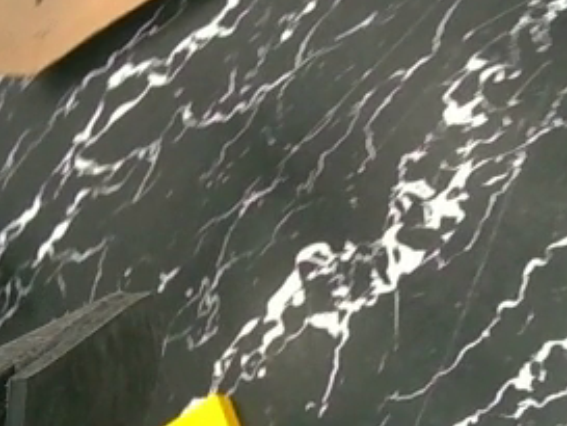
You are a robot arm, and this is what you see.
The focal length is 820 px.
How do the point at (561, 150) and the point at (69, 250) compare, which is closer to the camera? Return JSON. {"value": "point at (561, 150)"}
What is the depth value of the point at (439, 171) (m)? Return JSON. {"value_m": 0.420}
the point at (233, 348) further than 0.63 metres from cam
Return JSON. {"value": false}
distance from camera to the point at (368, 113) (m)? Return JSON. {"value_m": 0.457}
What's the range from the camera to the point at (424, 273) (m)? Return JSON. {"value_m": 0.405}
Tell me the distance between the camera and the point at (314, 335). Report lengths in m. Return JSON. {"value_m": 0.427}
